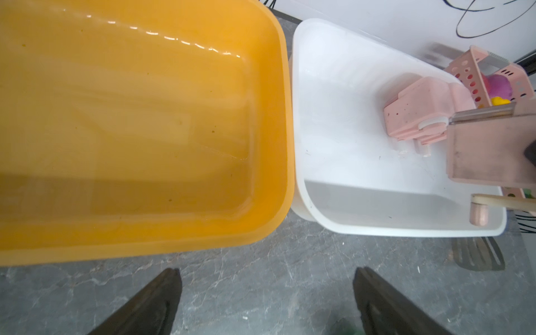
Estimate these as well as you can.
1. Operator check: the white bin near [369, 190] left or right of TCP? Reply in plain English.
Hmm, right.
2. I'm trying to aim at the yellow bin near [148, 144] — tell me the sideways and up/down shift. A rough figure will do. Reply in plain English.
13 cm to the left and 2 cm up, roughly.
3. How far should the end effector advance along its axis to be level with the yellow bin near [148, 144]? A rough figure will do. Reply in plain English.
13 cm.
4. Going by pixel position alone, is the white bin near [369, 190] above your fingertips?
Yes.
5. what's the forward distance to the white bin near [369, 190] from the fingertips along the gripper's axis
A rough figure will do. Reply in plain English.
Estimated 18 cm.
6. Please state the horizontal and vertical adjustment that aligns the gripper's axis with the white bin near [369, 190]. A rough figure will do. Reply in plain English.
The sideways and vertical offset from the gripper's axis to the white bin near [369, 190] is 16 cm to the right and 7 cm down.
